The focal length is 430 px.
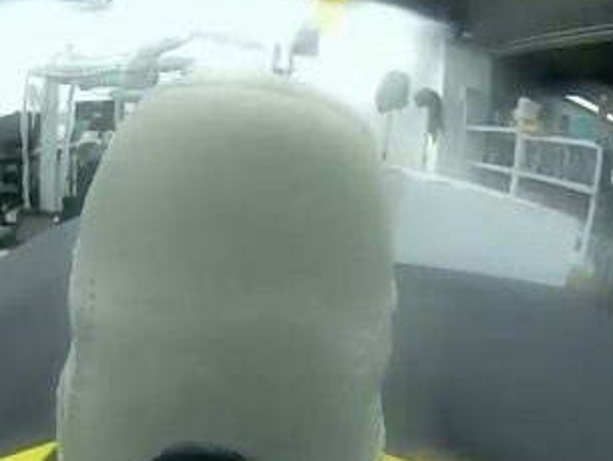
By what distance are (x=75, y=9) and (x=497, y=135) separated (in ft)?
15.933

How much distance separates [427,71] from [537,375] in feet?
17.370

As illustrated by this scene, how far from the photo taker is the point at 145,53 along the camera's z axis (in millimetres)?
1519

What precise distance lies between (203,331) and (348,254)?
1.00 inches

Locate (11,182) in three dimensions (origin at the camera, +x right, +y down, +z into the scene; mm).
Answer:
(-2196, -455, 2658)

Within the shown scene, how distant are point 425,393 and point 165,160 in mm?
197

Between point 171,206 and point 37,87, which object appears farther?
point 37,87

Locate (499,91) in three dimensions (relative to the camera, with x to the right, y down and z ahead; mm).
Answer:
(2618, -1881, 5033)

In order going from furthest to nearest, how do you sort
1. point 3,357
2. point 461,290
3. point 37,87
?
point 37,87 → point 461,290 → point 3,357

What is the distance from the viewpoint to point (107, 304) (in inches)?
2.30

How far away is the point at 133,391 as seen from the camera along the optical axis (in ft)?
0.189

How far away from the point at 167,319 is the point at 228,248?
14 millimetres

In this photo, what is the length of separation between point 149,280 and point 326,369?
0.031 m

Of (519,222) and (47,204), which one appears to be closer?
(519,222)

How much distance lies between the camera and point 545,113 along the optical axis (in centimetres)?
382.9

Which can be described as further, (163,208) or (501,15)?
(501,15)

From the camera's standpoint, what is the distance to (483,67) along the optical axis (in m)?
5.016

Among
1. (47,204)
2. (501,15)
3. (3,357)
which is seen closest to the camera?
(3,357)

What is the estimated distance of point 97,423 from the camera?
57 mm

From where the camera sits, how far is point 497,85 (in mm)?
5038

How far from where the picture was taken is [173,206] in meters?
0.060

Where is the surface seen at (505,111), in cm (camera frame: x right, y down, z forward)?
(263.6, -159.2, 496.8)

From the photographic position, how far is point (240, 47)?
167.9 centimetres
